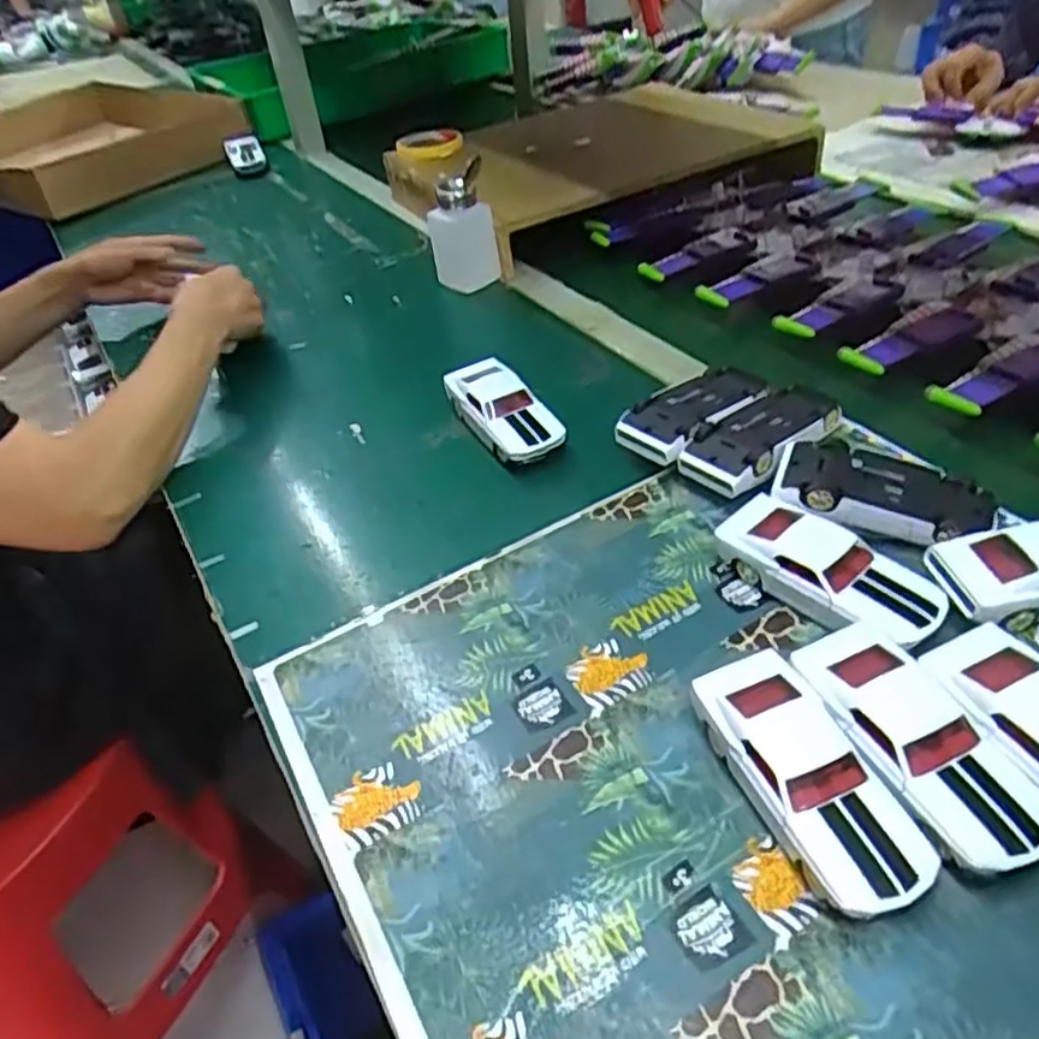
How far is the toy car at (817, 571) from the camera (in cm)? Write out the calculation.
Edge pixels: (729, 516), (933, 633)
Real size ≈ 13.8 cm
Size in the image = √((933 − 729)² + (633 − 516)²) = 235 px
Focal length ≈ 800 px
Depth = focal length × real size ÷ size in the image = 800 × 13.8 ÷ 235 = 47.0 cm
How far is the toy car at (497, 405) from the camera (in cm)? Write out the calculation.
Edge pixels: (461, 368), (544, 457)
Real size ≈ 9.7 cm
Size in the image = √((544 − 461)² + (457 − 368)²) = 122 px
Depth = focal length × real size ÷ size in the image = 800 × 9.7 ÷ 122 = 63.6 cm
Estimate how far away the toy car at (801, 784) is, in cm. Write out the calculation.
Edge pixels: (721, 666), (902, 907)
Real size ≈ 14.2 cm
Size in the image = √((902 − 721)² + (907 − 666)²) = 301 px
Depth = focal length × real size ÷ size in the image = 800 × 14.2 ÷ 301 = 37.7 cm
